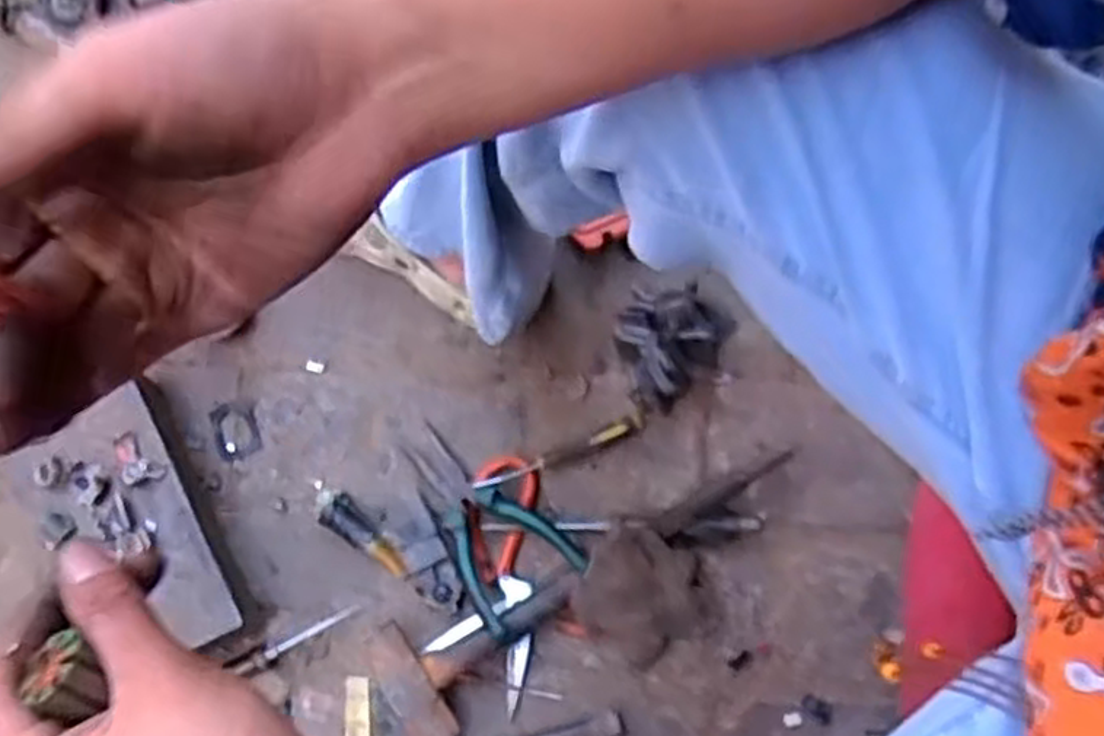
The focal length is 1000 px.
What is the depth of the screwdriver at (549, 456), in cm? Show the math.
Opposite edges: (473, 483), (644, 424)
True span across the line of sight ≈ 14.6 cm
Apparent span = √((644 − 473)² + (483 − 424)²) = 181 px
Distance = focal length × true span ÷ apparent span = 1000 × 14.6 ÷ 181 = 80.7 cm
